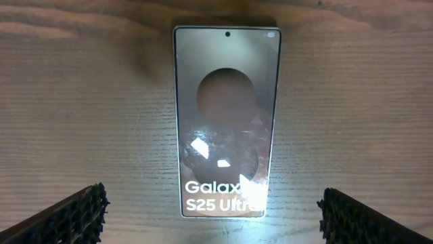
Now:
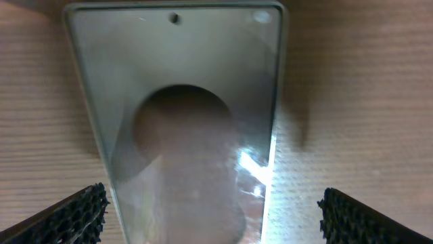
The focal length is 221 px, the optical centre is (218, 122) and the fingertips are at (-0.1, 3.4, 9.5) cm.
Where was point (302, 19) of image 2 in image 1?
[291, 37]
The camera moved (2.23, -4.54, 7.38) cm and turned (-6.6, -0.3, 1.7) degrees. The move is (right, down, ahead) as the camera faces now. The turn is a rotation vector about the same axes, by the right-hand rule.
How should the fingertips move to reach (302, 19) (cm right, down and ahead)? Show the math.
Match in image 1: (291, 37)
Lens distortion: small
Without the rotation = (291, 37) rotated by (6.6, 0.3, -1.7) degrees = (293, 4)
Parallax in y = 4 - 19 = -15 px
Pixels from centre = 4 - 122 = -118 px
Depth = (focal length · move down - pixels from centre · move ahead) / parallax = (221 · (-4.54) - (-118) · 7.38) / (-15) = (-1003.34 - (-870.84)) / (-15) = -132.5 / (-15) = 8.8 cm
Right of the camera = (x - centre x) · depth / focal length = (302 - 218) · 8.8 / 221 = 3.3 cm
Down from the camera = (y - centre y) · depth / focal length = (19 - 122) · 8.8 / 221 = -4.1 cm
From the fingertips = (right, down, depth) - fingertips = (3.3, -4.1, 8.8) - (-0.1, 3.4, 9.5) = (3.4, -7.5, -0.7) cm
Would the fingertips close on that exact spot? no
